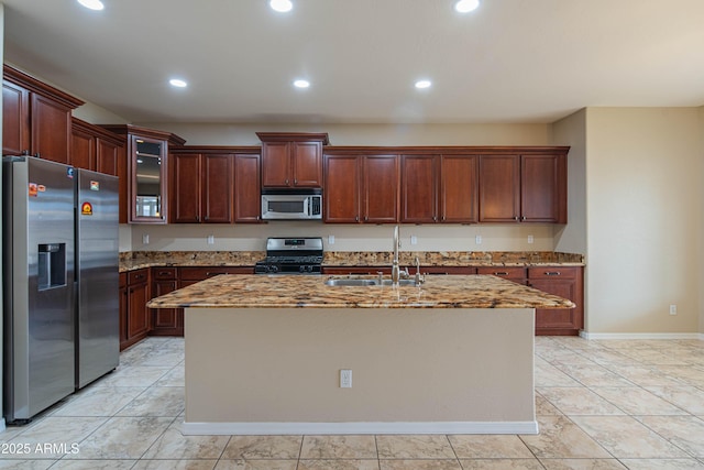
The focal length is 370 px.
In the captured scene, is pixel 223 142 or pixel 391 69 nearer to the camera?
pixel 391 69

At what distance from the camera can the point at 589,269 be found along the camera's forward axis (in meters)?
4.35

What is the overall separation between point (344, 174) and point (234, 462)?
339 cm

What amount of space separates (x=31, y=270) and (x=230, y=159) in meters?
2.60

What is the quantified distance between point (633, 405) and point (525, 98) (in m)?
3.04

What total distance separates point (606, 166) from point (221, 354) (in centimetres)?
460

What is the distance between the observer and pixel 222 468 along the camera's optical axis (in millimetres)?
1968

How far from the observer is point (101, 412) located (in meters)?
2.60

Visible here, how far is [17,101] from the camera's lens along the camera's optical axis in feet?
8.35

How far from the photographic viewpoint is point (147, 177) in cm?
442

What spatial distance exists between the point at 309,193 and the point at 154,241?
2231mm

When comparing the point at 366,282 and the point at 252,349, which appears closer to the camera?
the point at 252,349

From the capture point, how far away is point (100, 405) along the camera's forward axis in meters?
2.70

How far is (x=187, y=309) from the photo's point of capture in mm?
2316

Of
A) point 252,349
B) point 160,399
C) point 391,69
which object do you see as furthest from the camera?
point 391,69

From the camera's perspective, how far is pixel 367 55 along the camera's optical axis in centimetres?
302

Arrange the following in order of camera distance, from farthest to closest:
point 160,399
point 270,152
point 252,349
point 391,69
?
point 270,152, point 391,69, point 160,399, point 252,349

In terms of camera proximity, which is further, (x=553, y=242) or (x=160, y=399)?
(x=553, y=242)

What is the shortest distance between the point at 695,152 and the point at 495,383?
13.8 ft

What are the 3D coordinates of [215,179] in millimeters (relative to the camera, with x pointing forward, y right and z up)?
(4664, -1738, 698)

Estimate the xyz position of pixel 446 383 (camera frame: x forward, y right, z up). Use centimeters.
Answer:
(230, 59, -93)

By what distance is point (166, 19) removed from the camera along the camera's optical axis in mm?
2510

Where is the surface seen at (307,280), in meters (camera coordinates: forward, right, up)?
(2.85, -0.35, -0.35)
